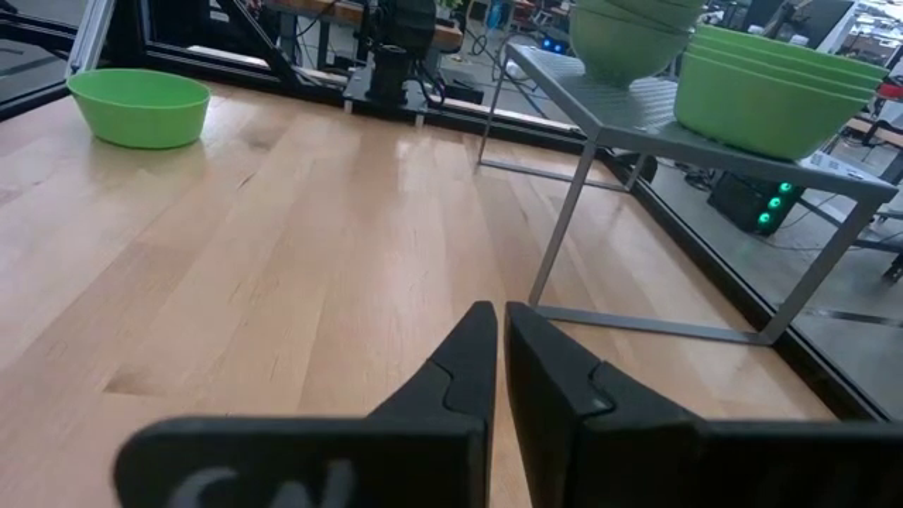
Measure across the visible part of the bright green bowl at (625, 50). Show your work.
Real span ≈ 9.6 cm
Edges: (571, 40), (667, 64)
Span in pixels = sqrt((667 - 571)^2 + (64 - 40)^2) = 99 px
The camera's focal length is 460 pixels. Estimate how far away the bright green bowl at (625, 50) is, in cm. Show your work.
Depth = focal length * real span / span in pixels = 460 * 9.6 / 99 = 44.6 cm
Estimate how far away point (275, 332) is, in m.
0.30
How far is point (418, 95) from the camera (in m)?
0.76
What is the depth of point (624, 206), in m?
0.65
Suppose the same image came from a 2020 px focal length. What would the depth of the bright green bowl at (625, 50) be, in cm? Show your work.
Depth = focal length * real span / span in pixels = 2020 * 9.6 / 99 = 195.9 cm
